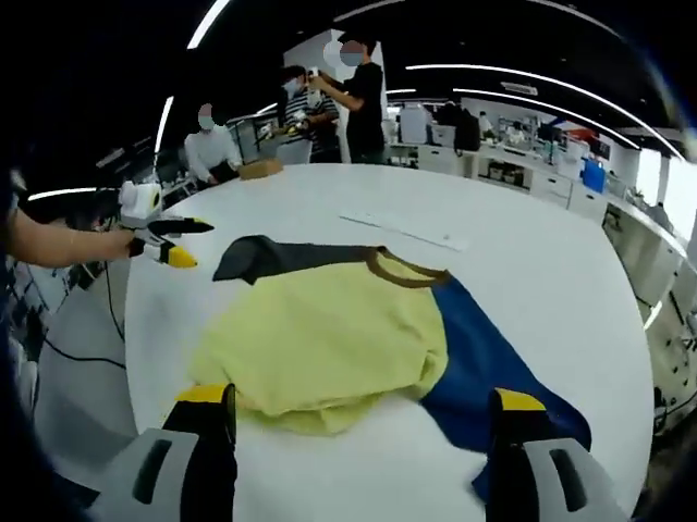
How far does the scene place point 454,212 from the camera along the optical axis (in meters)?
0.524

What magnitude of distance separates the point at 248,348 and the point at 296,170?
125.2cm

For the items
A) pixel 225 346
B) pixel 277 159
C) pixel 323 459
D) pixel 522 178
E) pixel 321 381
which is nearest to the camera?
pixel 323 459

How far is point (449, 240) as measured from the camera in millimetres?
415

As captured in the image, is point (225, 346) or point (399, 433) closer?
point (399, 433)

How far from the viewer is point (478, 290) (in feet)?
0.987

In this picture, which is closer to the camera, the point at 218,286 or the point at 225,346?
the point at 225,346

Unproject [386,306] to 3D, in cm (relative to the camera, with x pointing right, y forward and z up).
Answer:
(3.5, 28.4, -3.0)

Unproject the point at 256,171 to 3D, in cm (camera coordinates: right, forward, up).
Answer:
(-61.8, 119.1, 67.8)

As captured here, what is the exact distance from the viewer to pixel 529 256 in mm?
358

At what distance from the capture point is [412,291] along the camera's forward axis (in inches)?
11.88

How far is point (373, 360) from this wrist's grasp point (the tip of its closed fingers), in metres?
0.100

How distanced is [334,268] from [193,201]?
1335 mm

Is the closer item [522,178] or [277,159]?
[277,159]

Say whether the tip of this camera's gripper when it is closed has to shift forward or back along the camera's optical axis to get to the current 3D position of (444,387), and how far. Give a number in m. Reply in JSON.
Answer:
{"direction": "forward", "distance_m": 0.061}

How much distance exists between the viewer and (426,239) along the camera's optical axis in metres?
0.422

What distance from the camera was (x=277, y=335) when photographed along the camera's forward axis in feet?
0.866

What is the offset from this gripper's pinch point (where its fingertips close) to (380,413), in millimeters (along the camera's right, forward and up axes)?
(9, 57, -64)

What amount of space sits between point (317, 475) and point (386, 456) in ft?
0.199

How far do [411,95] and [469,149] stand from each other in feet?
13.555

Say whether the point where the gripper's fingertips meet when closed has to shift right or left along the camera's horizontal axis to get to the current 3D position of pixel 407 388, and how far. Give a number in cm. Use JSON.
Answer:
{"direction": "right", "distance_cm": 3.6}

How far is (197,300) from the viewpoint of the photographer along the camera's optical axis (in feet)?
1.102

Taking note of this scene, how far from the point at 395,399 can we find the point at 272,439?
12.2cm

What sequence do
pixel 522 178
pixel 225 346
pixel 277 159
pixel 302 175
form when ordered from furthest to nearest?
pixel 522 178
pixel 277 159
pixel 302 175
pixel 225 346

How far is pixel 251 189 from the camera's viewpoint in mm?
979

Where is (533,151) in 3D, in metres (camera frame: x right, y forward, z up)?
(3.959, 3.449, 2.961)

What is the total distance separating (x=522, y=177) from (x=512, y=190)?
396.8 cm
